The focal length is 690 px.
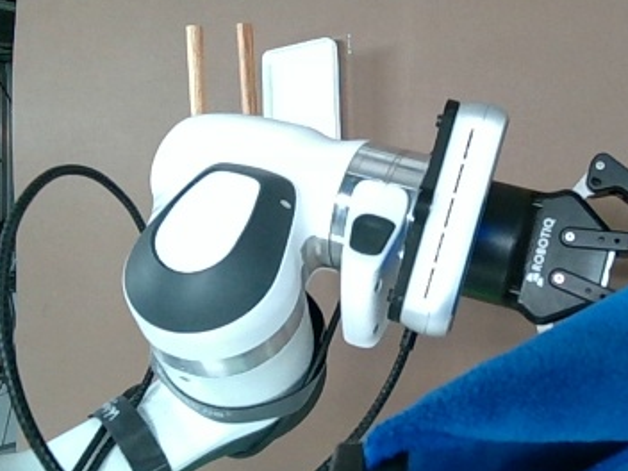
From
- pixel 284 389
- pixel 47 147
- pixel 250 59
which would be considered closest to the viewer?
pixel 284 389

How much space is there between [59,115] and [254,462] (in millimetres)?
639

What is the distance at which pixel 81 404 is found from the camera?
1132 millimetres

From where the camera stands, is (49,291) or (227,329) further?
(49,291)

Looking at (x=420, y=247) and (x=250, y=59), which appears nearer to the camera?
(x=420, y=247)

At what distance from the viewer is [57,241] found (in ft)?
3.830

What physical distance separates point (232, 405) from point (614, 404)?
0.283 m

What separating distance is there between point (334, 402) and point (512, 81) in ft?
1.309

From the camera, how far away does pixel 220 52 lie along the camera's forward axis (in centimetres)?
89.2

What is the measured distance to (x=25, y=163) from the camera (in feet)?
4.042

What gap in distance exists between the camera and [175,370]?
0.398m

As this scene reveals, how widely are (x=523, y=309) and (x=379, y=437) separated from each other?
0.254 metres

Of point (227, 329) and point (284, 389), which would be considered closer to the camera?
point (227, 329)

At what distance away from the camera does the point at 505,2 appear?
0.621 meters

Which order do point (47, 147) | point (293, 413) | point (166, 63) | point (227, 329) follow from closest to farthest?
point (227, 329), point (293, 413), point (166, 63), point (47, 147)

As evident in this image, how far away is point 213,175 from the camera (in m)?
0.382

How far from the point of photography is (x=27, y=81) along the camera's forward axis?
48.05 inches

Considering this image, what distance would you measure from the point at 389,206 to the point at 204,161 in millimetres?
107

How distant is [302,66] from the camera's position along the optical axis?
792 mm

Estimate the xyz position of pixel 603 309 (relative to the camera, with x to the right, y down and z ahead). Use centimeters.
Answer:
(8.3, 2.1, 18.8)

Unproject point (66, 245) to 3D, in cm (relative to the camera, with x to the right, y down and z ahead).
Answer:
(-38.1, 1.6, 115.1)

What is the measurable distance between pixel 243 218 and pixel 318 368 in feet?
0.400

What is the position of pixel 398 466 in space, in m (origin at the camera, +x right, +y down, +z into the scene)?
(0.018, 0.050, 0.147)
